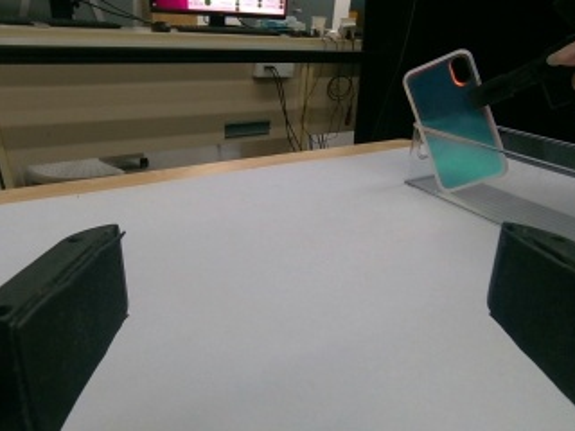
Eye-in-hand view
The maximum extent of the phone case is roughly 14 cm.
